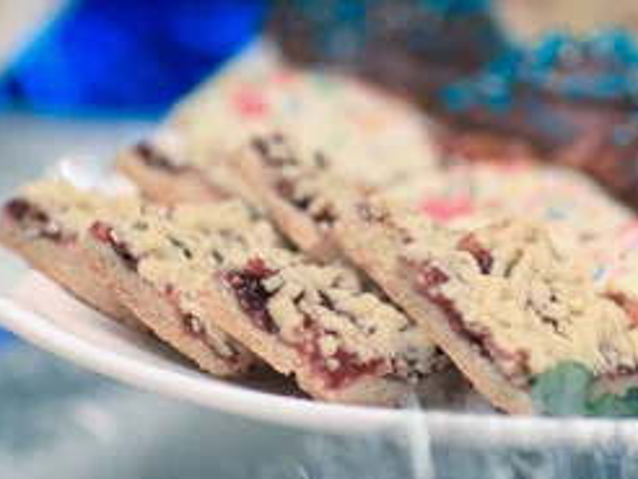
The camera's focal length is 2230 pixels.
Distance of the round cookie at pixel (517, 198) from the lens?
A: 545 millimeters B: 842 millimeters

A

